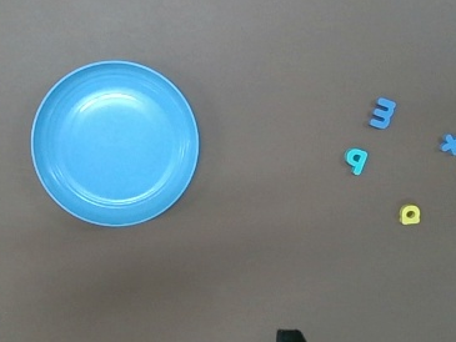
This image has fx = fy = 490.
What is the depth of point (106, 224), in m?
0.585
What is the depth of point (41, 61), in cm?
57.9
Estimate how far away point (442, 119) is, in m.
0.616
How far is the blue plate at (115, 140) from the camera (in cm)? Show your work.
Actual size ≈ 19.6 cm
Edges: (31, 144), (198, 144)
Size in pixels = 198 − 31 = 167 px
Distance = focal length × actual size ÷ size in pixels = 490 × 19.6 ÷ 167 = 57.5 cm
